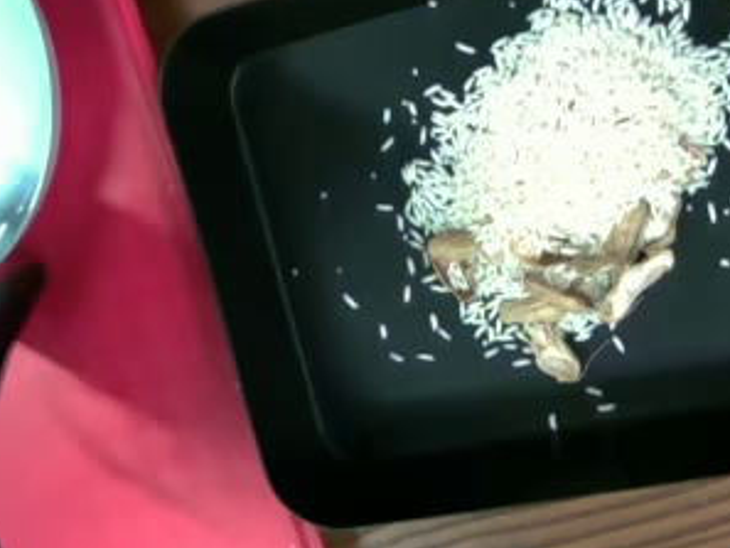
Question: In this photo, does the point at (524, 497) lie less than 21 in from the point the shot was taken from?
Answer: yes

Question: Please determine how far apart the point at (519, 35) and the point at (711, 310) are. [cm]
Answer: 12.0 cm

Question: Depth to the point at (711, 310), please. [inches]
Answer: 11.1 in

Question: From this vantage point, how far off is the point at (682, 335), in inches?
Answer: 11.3 in

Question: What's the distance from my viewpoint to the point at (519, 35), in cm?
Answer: 27.8 cm

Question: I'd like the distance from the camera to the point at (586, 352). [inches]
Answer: 11.6 in

